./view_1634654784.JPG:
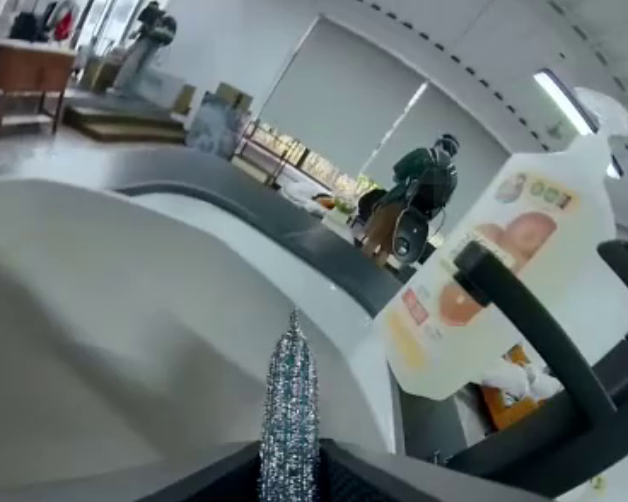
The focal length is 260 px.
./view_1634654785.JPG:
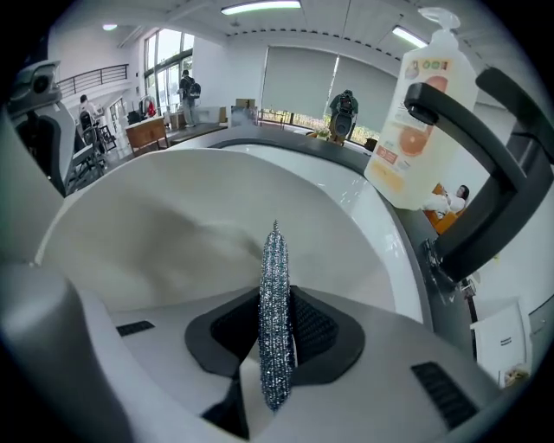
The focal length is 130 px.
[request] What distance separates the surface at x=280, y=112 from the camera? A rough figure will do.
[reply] The surface at x=280, y=112 appears at a camera distance of 2773 millimetres.
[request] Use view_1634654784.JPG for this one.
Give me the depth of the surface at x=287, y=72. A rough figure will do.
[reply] The scene depth at the surface at x=287, y=72 is 3319 millimetres.
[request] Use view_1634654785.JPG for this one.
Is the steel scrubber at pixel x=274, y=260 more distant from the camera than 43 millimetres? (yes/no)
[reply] Yes
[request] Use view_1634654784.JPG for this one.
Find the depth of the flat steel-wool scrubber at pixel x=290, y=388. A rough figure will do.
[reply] The z-distance from the camera to the flat steel-wool scrubber at pixel x=290, y=388 is 92 millimetres.
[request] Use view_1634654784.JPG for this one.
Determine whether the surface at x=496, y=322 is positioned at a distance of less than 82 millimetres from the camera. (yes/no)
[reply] No
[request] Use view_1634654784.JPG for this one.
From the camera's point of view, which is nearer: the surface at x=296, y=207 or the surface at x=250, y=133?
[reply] Of the surface at x=296, y=207 and the surface at x=250, y=133, nearest the camera position is the surface at x=296, y=207.
